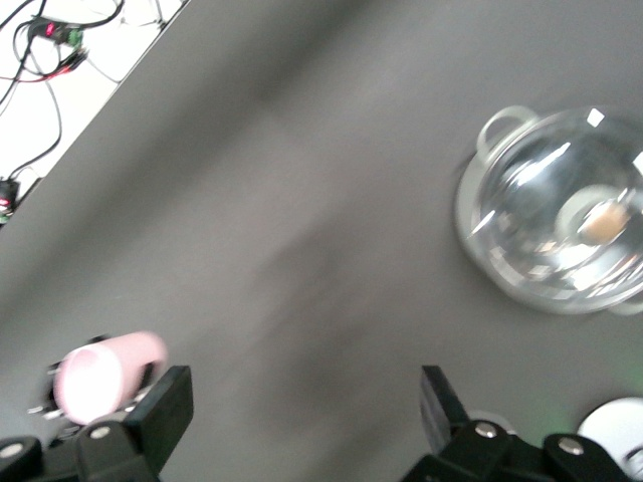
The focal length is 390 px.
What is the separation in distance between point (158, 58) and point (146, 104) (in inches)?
2.99

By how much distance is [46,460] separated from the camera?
0.335ft

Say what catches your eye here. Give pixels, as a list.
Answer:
- pink cup (106,374)

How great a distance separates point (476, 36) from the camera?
0.547 m

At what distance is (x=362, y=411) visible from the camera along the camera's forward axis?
2.299 feet

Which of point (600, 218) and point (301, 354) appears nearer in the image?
point (600, 218)

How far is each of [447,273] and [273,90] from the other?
15.73 inches

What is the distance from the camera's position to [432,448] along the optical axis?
0.131 metres

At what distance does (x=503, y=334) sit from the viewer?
63.2 centimetres

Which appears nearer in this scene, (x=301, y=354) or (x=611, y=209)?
(x=611, y=209)

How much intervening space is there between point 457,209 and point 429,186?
64 millimetres

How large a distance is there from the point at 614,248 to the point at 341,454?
0.568 m

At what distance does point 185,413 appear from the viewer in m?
0.146

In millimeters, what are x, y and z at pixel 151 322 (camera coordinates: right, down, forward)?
(-326, 151, 729)

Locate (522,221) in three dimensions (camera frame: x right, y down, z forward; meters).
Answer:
(0.296, -0.032, 0.577)

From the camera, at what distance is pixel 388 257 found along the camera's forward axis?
63.4 cm

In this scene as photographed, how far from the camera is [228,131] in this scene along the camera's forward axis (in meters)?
0.630

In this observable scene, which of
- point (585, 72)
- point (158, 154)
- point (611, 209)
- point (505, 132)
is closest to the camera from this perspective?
point (611, 209)
